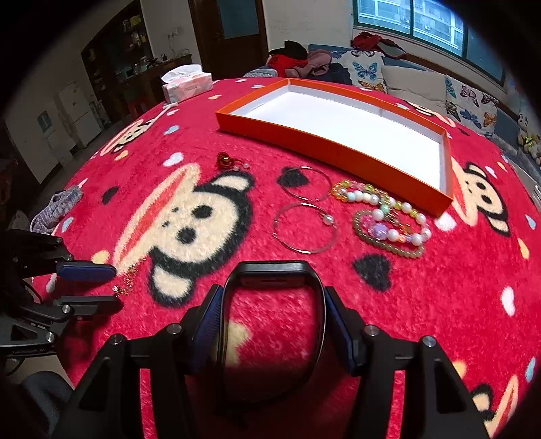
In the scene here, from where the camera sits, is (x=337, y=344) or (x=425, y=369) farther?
(x=337, y=344)

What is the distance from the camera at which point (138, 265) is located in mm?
153

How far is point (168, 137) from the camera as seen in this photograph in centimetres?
29.0

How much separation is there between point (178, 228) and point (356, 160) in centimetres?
17.7

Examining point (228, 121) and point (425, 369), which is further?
point (228, 121)

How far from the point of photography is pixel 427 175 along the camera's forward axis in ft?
0.623

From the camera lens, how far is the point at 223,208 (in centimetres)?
18.0

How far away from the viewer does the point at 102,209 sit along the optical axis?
0.676 ft

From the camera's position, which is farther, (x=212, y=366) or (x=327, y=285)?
(x=327, y=285)

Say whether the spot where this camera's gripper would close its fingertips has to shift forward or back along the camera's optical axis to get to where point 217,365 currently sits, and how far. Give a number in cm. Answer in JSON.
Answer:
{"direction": "back", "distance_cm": 2.6}

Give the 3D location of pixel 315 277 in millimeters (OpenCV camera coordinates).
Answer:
(24, 24, 112)

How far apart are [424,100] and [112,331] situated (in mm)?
1987

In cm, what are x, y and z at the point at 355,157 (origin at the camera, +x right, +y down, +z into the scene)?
(8.0, -7.2, 17.8)

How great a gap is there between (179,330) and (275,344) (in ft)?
0.204

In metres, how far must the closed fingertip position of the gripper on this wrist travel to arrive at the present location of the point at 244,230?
0.057

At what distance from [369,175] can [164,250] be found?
0.662 feet

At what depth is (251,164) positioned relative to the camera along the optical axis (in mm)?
214

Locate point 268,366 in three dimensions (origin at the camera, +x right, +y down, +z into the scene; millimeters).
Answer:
(-2, 79, 105)

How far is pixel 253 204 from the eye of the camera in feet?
0.588

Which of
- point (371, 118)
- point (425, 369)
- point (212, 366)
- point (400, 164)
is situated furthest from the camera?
point (371, 118)

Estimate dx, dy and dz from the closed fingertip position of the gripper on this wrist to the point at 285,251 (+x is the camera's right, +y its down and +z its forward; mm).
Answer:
(9, -23, 21)

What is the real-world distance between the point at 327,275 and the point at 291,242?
36mm

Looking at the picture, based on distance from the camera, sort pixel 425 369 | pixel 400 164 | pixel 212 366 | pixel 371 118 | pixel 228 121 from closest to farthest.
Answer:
pixel 425 369 → pixel 212 366 → pixel 400 164 → pixel 228 121 → pixel 371 118

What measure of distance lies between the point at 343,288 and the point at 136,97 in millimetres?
3179

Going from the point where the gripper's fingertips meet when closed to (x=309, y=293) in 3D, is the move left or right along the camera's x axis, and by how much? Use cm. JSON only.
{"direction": "right", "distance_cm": 2.4}

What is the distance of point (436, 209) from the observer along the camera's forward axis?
153 millimetres

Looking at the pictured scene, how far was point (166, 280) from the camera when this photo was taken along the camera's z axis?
14.3 centimetres
